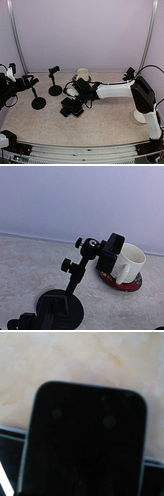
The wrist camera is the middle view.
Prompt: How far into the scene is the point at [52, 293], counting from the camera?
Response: 0.442 m.

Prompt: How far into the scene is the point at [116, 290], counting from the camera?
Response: 0.541 m.

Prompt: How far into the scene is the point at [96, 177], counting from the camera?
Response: 0.524 m.

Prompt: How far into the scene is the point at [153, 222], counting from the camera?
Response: 0.686 m.

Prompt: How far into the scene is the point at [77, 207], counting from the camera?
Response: 0.578 m.

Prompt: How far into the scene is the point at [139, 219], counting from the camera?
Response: 0.660 m.

